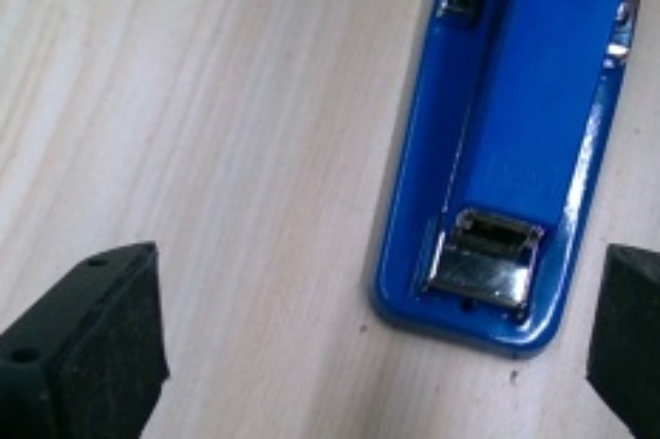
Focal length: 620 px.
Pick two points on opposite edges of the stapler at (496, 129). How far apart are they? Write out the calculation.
Actual size ≈ 5.3 cm
Endpoints: (408, 108), (601, 156)
Size in pixels = √((601 − 408)² + (156 − 108)²) = 199 px
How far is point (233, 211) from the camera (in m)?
0.171
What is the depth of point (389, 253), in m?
0.158
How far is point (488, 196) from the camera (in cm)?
13.6
